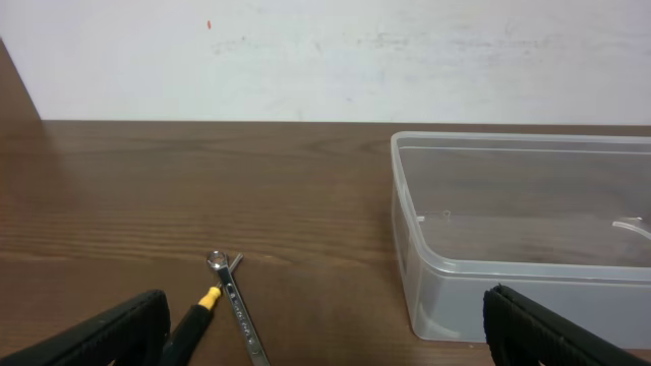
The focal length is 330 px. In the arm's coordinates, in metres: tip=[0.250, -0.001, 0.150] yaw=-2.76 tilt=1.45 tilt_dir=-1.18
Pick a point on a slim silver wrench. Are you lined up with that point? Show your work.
Slim silver wrench: pixel (218, 258)
Going straight down, the gripper lands: below the image
Error right in the image ≈ -0.111 m
Error up in the image ≈ 0.178 m
Image right, in the arm's axes = (cos(yaw), sin(yaw)) = (cos(-2.76), sin(-2.76)) = (-0.928, -0.372)
Image up, in the arm's axes = (-sin(yaw), cos(yaw)) = (0.372, -0.928)
Move = error right × image right + error up × image up = -0.111 × (-0.928, -0.372) + 0.178 × (0.372, -0.928) = (0.169, -0.124) m
Target = tip + move = (0.250, -0.001) + (0.169, -0.124) = (0.419, -0.125) m
Length of the move = √(0.169² + (-0.124)²) = 0.210 m
Lined up (within 0.02 m)? 0.210 ≥ 0.02, so no
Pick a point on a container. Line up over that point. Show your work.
Container: pixel (521, 209)
Going straight down, the gripper lands: below the image
Error right in the image ≈ 0.223 m
Error up in the image ≈ 0.241 m
Image right, in the arm's axes = (cos(yaw), sin(yaw)) = (cos(-2.76), sin(-2.76)) = (-0.928, -0.372)
Image up, in the arm's axes = (-sin(yaw), cos(yaw)) = (0.372, -0.928)
Move = error right × image right + error up × image up = 0.223 × (-0.928, -0.372) + 0.241 × (0.372, -0.928) = (-0.117, -0.307) m
Target = tip + move = (0.250, -0.001) + (-0.117, -0.307) = (0.133, -0.308) m
Length of the move = √((-0.117)² + (-0.307)²) = 0.329 m
Lined up before moving (within 0.02 m)? 0.329 ≥ 0.02, so no
